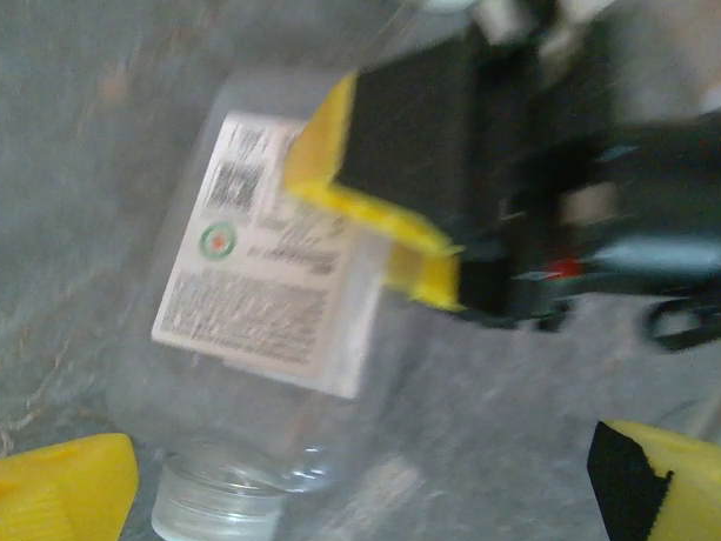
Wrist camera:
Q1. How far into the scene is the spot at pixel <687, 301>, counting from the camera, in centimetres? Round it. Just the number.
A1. 14

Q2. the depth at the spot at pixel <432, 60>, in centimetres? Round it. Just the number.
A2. 13

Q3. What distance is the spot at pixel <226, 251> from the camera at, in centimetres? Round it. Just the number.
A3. 15

